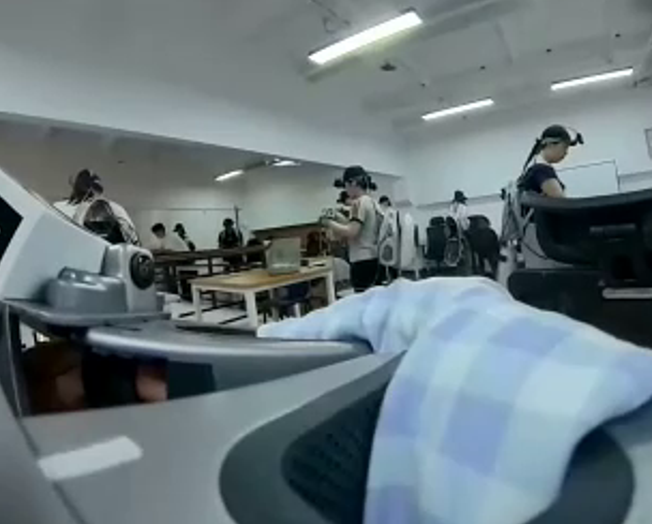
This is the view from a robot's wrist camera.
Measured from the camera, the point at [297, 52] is 12 feet away.
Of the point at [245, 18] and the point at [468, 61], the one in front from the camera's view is the point at [245, 18].
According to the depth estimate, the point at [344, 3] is 9 feet from the camera.
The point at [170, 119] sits 10 feet from the camera.
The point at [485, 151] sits 15 feet from the camera.
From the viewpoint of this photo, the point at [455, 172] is 16 feet away.
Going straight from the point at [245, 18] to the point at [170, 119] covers 5 feet.
